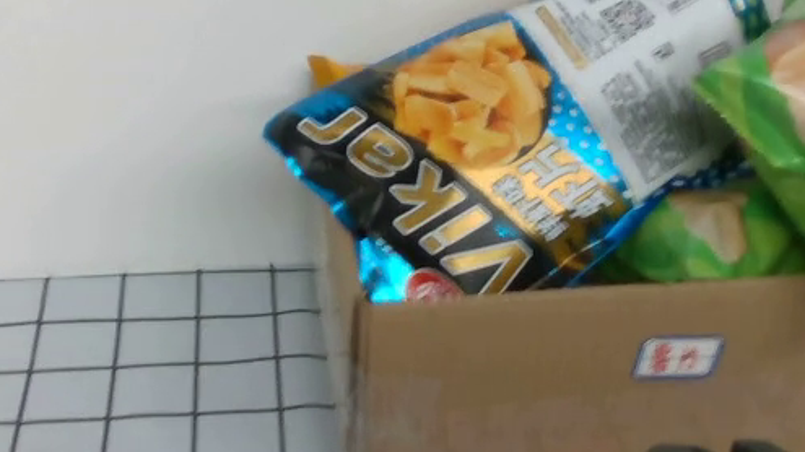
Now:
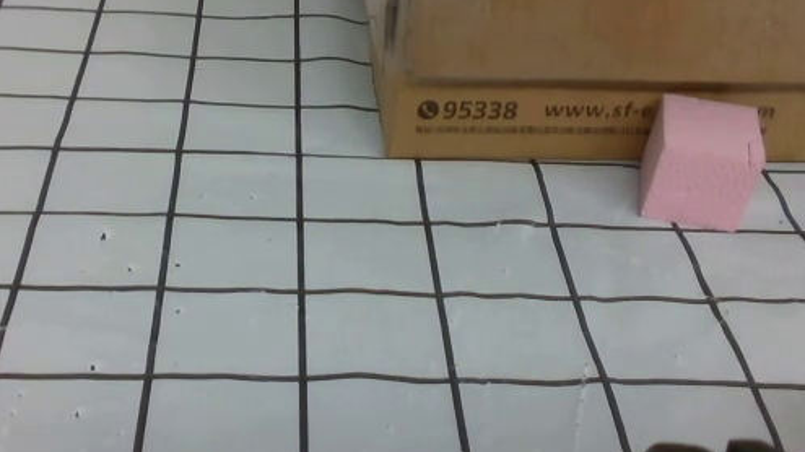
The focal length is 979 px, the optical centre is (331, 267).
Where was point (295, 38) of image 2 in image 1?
[277, 384]
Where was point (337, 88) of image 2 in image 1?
[314, 440]
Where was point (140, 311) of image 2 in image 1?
out of view
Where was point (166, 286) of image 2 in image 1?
out of view
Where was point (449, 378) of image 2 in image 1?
out of view
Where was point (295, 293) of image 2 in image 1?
out of view
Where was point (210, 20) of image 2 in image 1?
[206, 367]
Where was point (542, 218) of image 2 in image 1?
out of view
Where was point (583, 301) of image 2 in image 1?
out of view
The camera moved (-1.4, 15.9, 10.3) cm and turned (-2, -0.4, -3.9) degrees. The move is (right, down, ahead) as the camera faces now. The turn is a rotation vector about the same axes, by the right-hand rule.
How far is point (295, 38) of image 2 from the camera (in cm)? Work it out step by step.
In image 1: (277, 384)
Lens distortion: small
With the camera's turn undone = (277, 384) rotated by (2, 0.4, 3.9) degrees = (277, 346)
Disparity in y = 346 − 38 = 308 px
Pixels from centre = 346 − 267 = 79 px
Depth = (focal length × move down − pixels from centre × move ahead) / disparity = (979 × 15.9 − 79 × 10.3) / 308 = (15566.1 − 813.7) / 308 = 14752.4 / 308 = 47.9 cm
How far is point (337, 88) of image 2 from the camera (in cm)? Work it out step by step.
In image 1: (314, 440)
Lens distortion: small
With the camera's turn undone = (314, 440) rotated by (2, 0.4, 3.9) degrees = (310, 404)
Disparity in y = 404 − 88 = 316 px
Pixels from centre = 404 − 267 = 137 px
Depth = (focal length × move down − pixels from centre × move ahead) / disparity = (979 × 15.9 − 137 × 10.3) / 316 = (15566.1 − 1411.1) / 316 = 14155 / 316 = 44.8 cm
